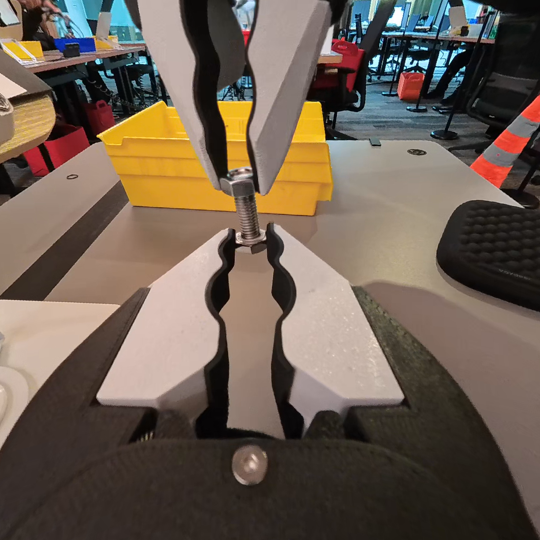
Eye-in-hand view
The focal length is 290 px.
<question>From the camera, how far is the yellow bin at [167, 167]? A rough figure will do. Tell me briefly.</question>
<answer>The yellow bin at [167, 167] appears at a camera distance of 36 centimeters.</answer>
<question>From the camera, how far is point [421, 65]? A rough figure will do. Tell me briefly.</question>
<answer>Point [421, 65] appears at a camera distance of 499 centimeters.</answer>
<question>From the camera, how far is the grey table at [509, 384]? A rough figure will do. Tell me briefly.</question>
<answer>The grey table at [509, 384] appears at a camera distance of 23 centimeters.</answer>
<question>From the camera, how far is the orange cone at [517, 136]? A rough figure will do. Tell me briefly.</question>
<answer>The orange cone at [517, 136] appears at a camera distance of 121 centimeters.</answer>
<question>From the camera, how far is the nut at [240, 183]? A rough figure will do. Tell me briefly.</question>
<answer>The nut at [240, 183] appears at a camera distance of 12 centimeters.</answer>
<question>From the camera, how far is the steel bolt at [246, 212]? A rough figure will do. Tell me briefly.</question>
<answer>The steel bolt at [246, 212] appears at a camera distance of 13 centimeters.</answer>
